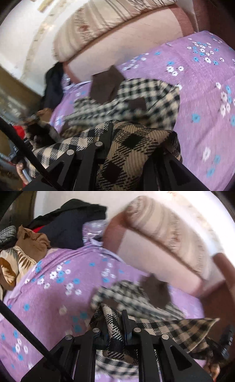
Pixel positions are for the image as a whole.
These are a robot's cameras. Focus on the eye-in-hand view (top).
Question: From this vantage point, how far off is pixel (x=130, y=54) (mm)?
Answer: 401 millimeters.

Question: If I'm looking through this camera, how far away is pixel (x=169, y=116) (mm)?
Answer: 174 millimeters.

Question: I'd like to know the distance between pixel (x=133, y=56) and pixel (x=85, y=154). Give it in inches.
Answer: 16.8 inches.

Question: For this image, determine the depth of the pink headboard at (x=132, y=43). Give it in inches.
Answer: 14.4 inches.

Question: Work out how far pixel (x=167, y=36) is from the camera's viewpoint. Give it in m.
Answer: 0.315 meters.

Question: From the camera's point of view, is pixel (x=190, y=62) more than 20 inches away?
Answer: No.

